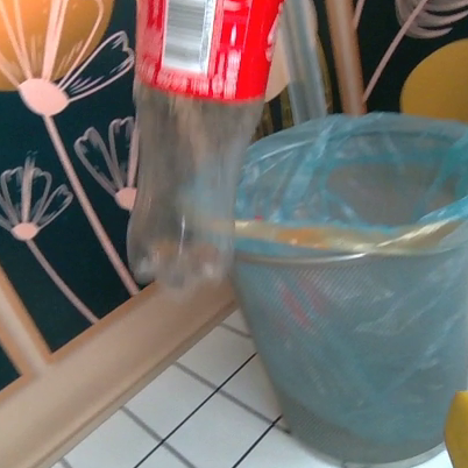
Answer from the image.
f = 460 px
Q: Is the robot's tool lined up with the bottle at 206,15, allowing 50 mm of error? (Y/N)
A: N.
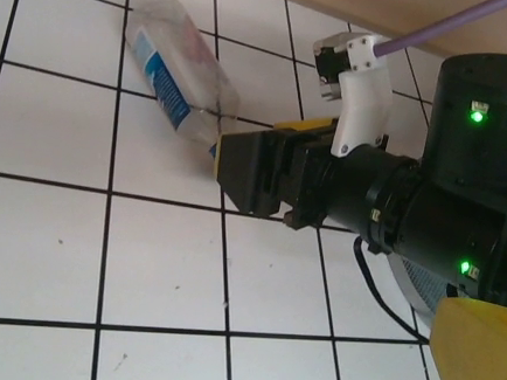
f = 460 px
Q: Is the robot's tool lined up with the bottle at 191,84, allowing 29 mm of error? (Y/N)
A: N.
